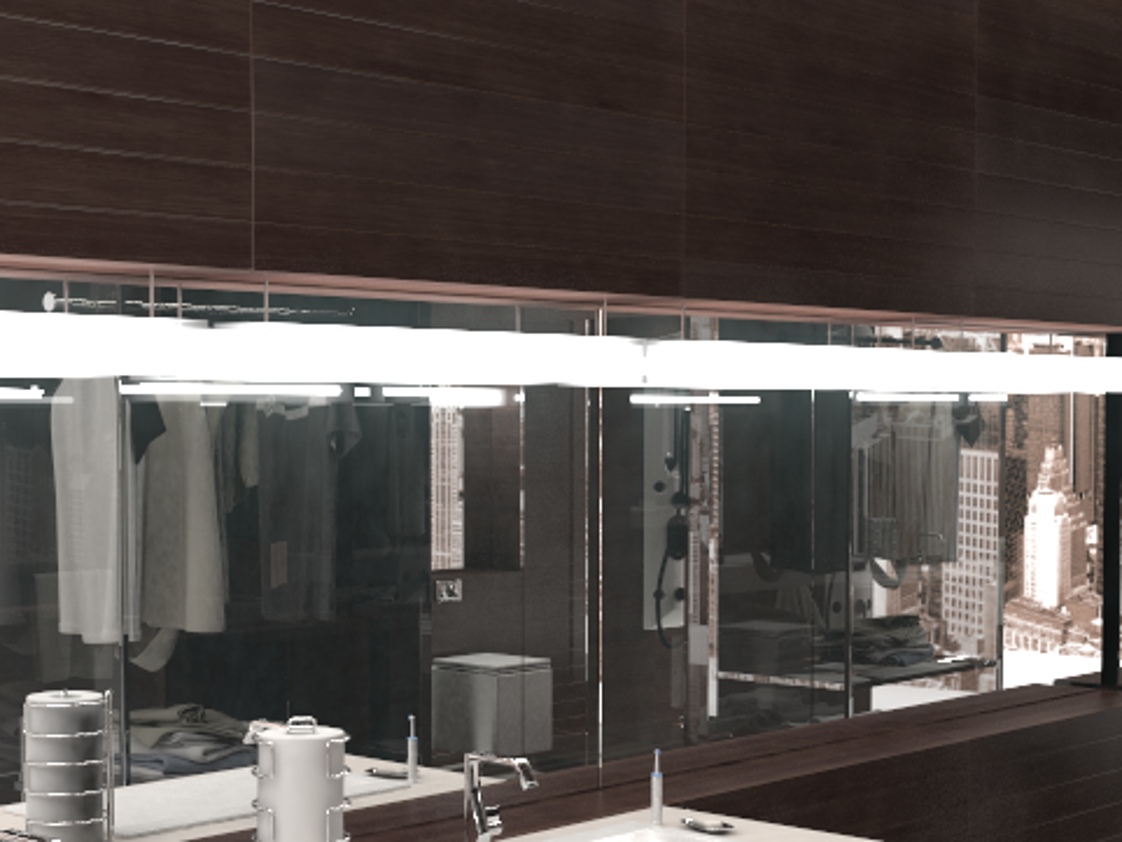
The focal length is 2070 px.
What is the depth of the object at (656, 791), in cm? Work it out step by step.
Opposite edges: (657, 748), (657, 826)
Actual span ≈ 13.4 cm
Apparent span = 826 - 748 = 78 px
Depth = focal length * actual span / apparent span = 2070 * 13.4 / 78 = 355.6 cm
